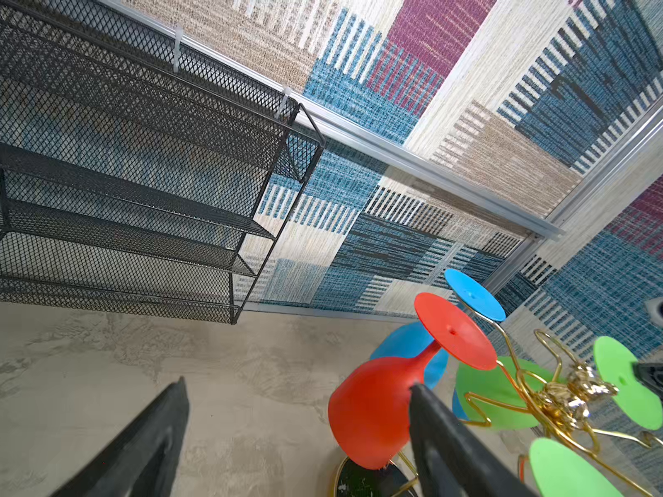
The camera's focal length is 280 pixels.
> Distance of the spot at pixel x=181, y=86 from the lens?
30.5 centimeters
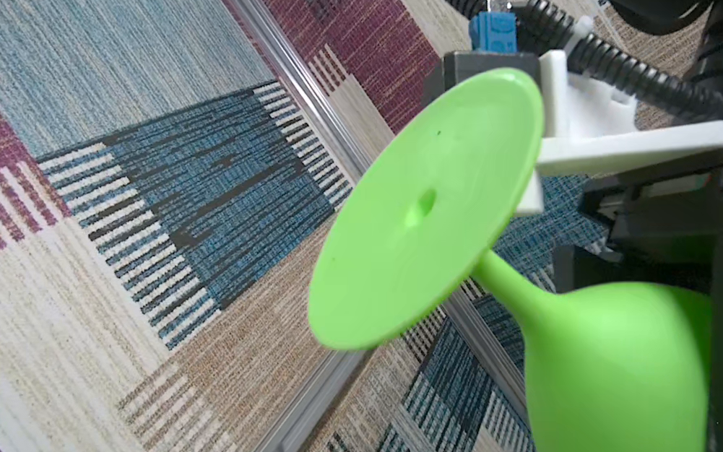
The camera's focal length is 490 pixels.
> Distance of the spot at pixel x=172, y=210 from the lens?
55.6 centimeters
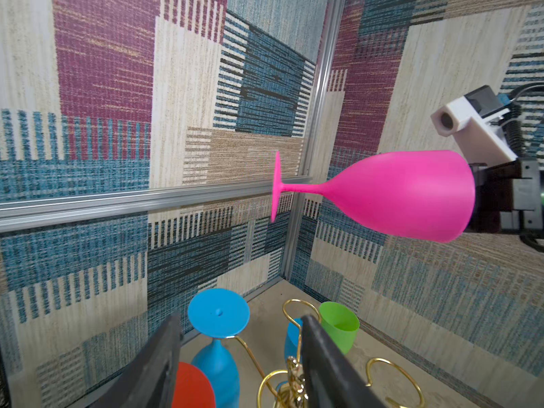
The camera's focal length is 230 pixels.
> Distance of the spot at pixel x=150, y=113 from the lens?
38.0 centimeters
